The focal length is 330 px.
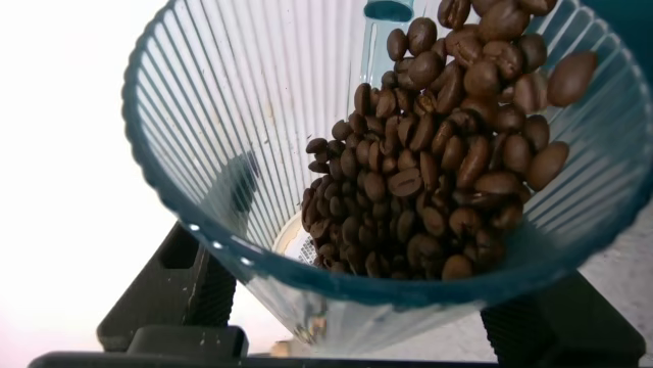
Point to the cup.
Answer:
[235, 133]

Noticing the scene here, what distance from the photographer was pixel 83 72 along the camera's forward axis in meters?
0.368

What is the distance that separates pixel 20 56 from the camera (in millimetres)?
351

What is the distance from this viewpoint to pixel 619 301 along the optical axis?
197 mm

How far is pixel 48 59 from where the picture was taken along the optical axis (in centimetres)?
35.8

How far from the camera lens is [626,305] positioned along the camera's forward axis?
0.634 feet

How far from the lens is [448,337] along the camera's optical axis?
0.348 meters

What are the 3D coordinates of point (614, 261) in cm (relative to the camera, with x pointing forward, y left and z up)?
(20.2, -18.3, -4.9)

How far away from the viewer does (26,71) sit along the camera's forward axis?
35.9 centimetres

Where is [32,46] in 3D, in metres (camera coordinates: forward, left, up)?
(0.349, 0.308, 0.146)

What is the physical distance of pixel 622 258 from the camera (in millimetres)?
199
